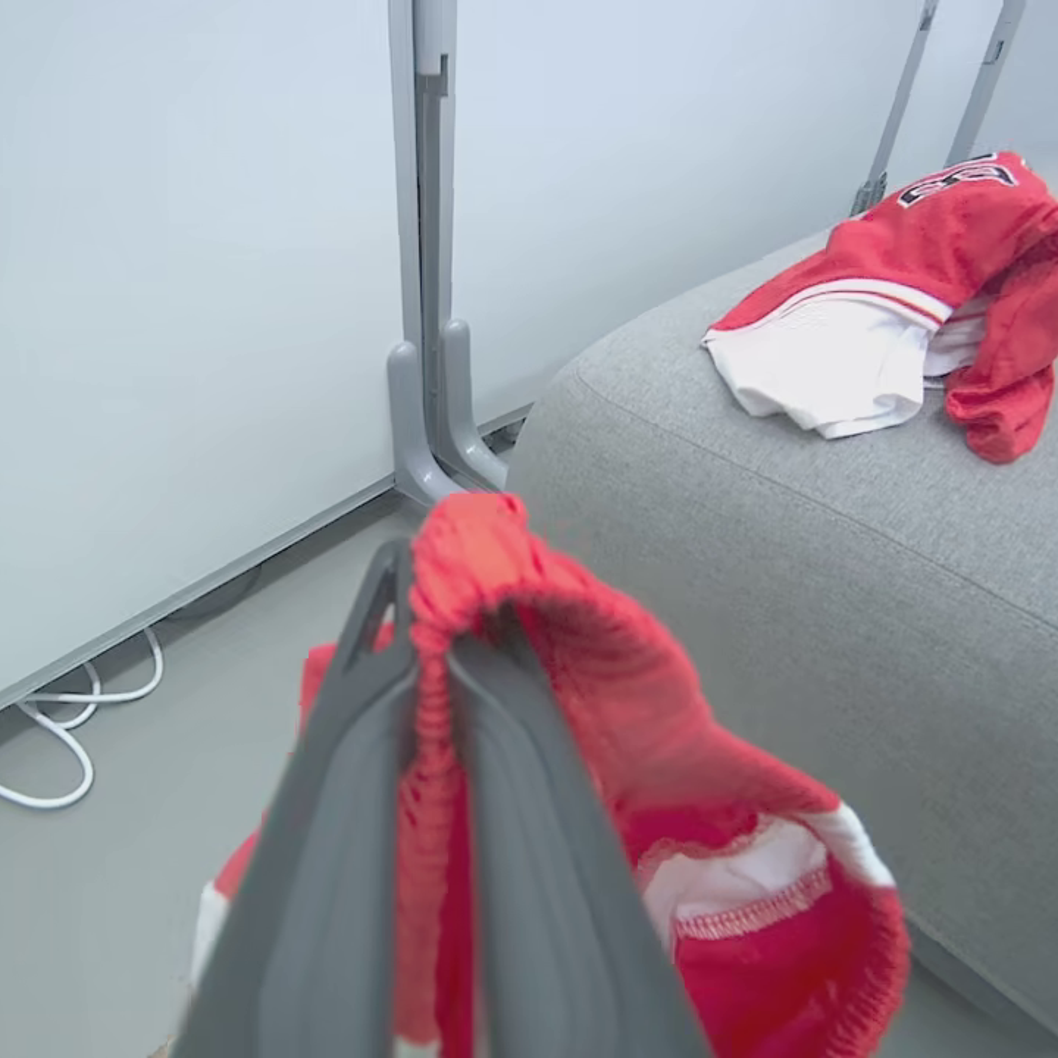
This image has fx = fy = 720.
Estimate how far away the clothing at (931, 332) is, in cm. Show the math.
Actual size ≈ 17.7 cm
Endpoints: (845, 221), (1023, 451)
Size in the image = √((1023 − 845)² + (451 − 221)²) = 291 px
Depth = focal length × actual size ÷ size in the image = 720 × 17.7 ÷ 291 = 43.8 cm
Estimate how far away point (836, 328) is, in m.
0.425
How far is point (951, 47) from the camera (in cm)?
118.2
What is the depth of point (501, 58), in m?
0.676
